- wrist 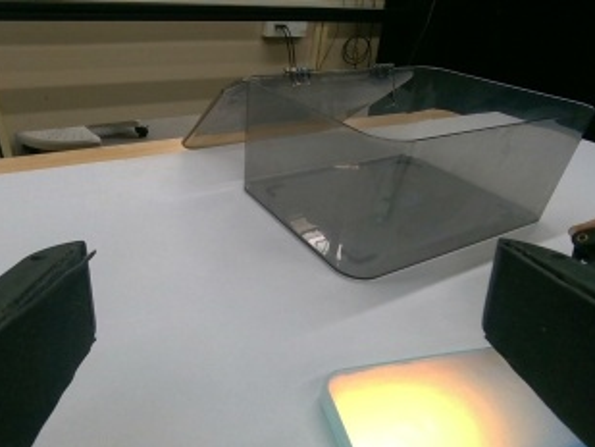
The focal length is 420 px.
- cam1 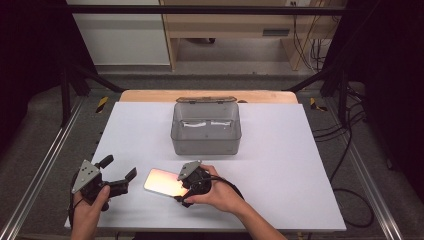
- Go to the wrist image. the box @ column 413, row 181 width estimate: 10.3 inches
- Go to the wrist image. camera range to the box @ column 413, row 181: 9.6 inches
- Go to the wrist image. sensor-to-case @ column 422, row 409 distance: 7.5 inches
